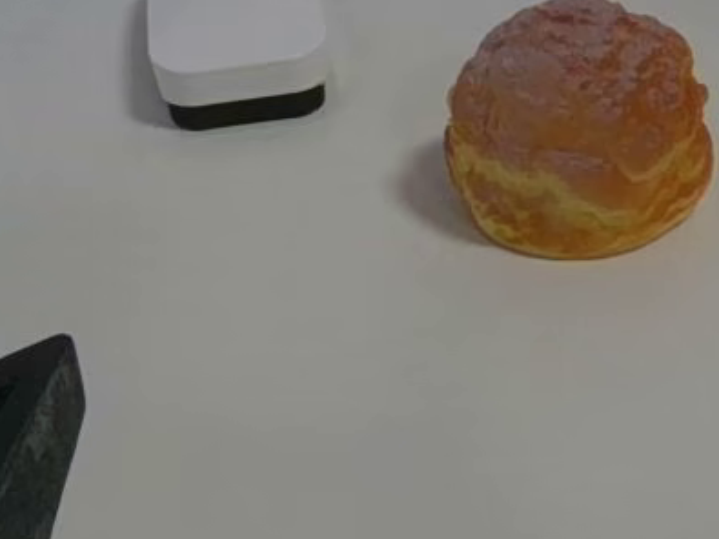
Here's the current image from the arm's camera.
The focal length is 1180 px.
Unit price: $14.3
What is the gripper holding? Nothing that can be seen
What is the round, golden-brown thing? It looks like a cream puff or a small bun with a bumpy top.
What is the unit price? The unit price is $14.3.
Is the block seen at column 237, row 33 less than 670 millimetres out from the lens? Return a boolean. true
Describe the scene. A round, golden-brown pastry sits at the upper right of a plain, pale surface. A white object with rounded corners and a black base is at the top left, partly out of view. A dark gripper finger shows at the lower left edge.
